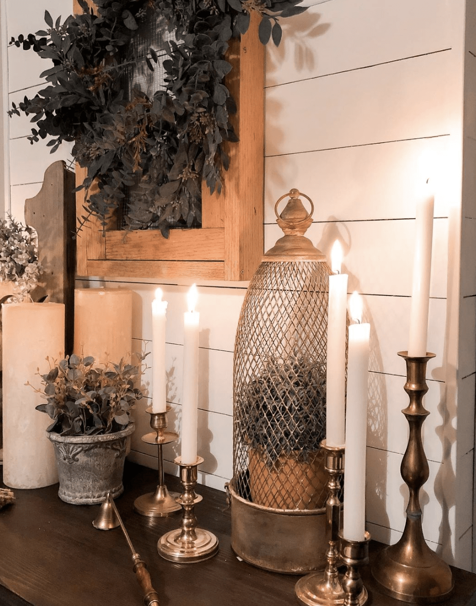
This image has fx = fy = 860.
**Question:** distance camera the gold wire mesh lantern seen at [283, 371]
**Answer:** 105.1 cm

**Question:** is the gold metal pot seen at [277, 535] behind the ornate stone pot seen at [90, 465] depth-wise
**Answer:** no

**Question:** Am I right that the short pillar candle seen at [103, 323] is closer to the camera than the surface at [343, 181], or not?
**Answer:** no

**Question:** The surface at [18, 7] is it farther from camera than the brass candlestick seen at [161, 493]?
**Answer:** yes

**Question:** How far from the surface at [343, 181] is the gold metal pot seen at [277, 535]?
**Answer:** 46.1 cm

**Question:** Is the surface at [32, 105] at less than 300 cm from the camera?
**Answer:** yes

